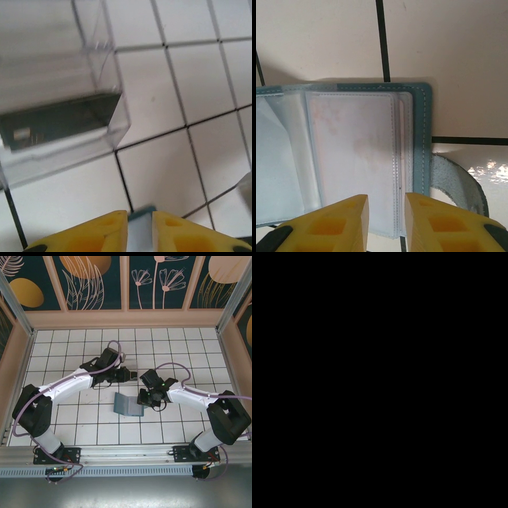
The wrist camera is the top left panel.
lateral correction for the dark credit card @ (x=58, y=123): 6.1cm to the left
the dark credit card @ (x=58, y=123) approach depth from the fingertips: 8.9cm
